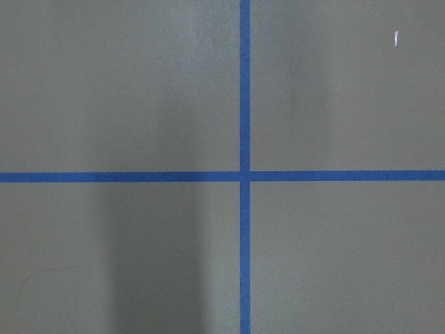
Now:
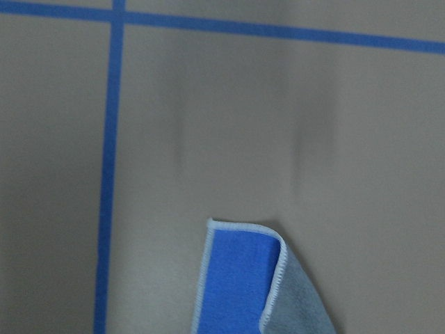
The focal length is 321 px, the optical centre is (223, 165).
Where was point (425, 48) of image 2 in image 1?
out of view
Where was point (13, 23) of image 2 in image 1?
[166, 189]
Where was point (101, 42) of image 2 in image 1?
[233, 198]
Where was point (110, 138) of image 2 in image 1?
[244, 273]
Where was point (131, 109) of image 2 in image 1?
[259, 249]
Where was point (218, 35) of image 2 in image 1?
[326, 183]
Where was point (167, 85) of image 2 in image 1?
[288, 227]
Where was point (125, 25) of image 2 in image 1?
[251, 182]
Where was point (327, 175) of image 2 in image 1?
[431, 293]
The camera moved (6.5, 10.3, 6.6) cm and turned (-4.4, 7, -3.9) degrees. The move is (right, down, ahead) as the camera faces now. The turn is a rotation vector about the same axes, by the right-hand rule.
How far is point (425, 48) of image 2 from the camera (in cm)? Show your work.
Match in image 1: out of view, so can't triangulate
Depth by eye ≈ 27.3 cm
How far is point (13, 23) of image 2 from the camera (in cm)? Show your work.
Match in image 1: (166, 189)
Lens distortion: small
Without the rotation = (166, 189) rotated by (4.4, -7, 3.9) degrees = (124, 159)
Parallax in y = 159 - 23 = 136 px
Pixels from centre = 159 - 165 = -6 px
Depth = (focal length * move down - pixels from centre * move ahead) / parallax = (321 * 10.3 - (-6) * 6.6) / 136 = (3306.3 - (-39.6)) / 136 = 3345.9 / 136 = 24.6 cm
